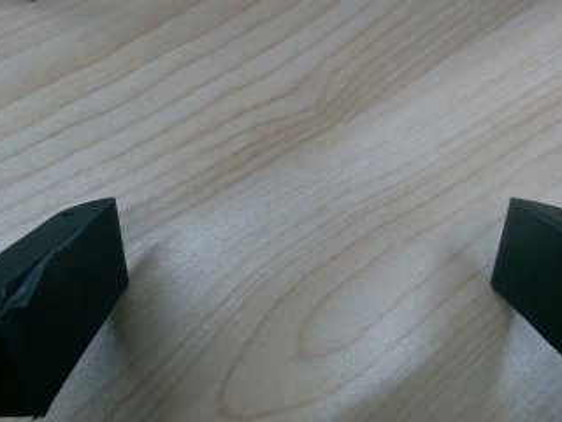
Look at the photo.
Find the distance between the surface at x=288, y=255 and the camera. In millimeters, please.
127
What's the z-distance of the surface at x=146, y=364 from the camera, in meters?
0.111
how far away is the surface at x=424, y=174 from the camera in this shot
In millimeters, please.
143
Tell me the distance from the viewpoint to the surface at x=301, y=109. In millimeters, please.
154
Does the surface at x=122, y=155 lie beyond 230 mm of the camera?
no
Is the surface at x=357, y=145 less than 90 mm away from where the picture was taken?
no
